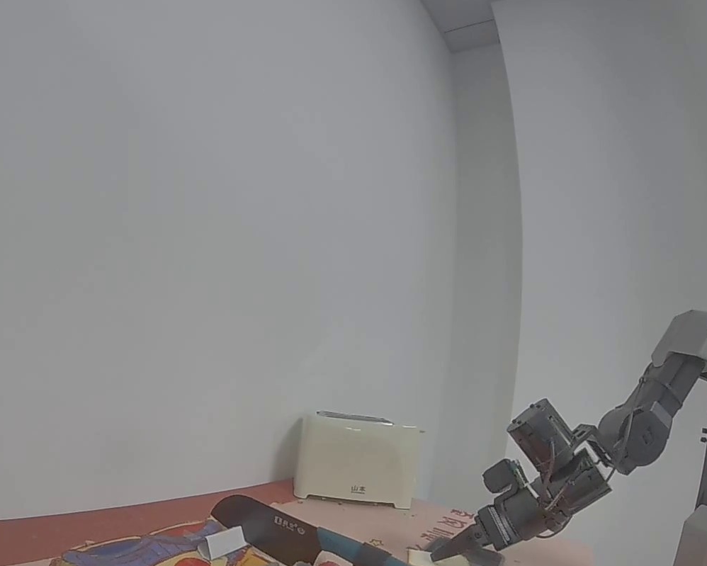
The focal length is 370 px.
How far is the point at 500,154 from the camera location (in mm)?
1755

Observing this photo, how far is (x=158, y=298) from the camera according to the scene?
1.623ft

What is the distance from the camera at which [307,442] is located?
619 mm

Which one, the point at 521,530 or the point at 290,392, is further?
the point at 290,392

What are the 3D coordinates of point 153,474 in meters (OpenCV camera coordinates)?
(-0.293, 0.274, 0.440)

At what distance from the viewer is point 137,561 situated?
266 mm

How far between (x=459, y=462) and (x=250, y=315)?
1.21m

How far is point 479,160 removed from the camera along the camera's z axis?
5.906 feet

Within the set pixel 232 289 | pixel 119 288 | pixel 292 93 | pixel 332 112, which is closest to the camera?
pixel 119 288

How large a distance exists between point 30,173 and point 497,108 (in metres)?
2.00

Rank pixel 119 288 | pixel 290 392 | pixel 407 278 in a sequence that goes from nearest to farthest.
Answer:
1. pixel 119 288
2. pixel 290 392
3. pixel 407 278

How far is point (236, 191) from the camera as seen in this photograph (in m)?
0.65

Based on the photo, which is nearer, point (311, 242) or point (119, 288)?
point (119, 288)

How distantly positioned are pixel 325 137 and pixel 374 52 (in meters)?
0.54

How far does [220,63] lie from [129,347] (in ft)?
1.79

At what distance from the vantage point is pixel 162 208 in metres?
0.52

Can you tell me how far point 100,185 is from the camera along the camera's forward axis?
17.12 inches

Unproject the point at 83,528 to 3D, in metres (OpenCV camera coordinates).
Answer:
(-0.319, 0.281, 0.296)

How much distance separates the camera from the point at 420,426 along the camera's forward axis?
4.275ft

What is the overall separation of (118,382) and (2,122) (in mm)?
378

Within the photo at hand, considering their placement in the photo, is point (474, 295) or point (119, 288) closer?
point (119, 288)

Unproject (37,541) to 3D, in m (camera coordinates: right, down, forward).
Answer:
(-0.336, 0.261, 0.235)

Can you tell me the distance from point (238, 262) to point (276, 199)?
0.17m
